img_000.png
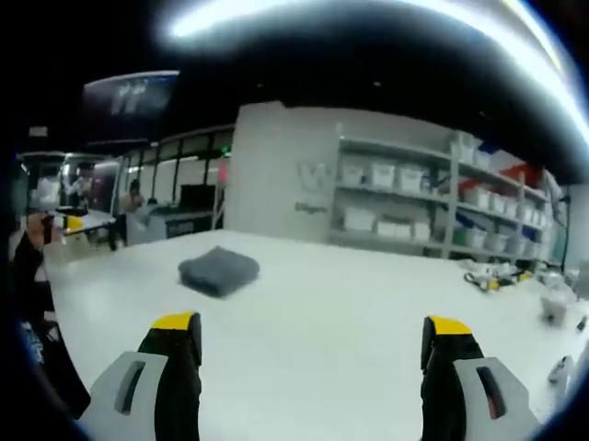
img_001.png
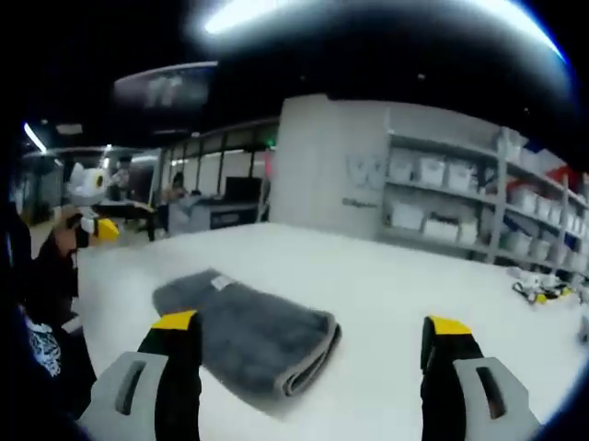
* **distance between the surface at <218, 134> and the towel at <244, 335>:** 5.15 meters
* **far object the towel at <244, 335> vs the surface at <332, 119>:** the surface at <332, 119>
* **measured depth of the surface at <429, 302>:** 0.41 meters
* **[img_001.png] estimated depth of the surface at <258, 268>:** 0.55 meters
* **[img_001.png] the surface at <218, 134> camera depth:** 4.15 meters
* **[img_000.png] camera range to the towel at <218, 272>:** 0.46 meters
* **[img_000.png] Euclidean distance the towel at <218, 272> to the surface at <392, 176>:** 2.10 meters
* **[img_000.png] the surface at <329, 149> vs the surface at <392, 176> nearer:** the surface at <392, 176>
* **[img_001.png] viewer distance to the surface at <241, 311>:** 0.30 meters
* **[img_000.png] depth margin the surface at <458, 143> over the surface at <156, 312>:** 1.56 meters
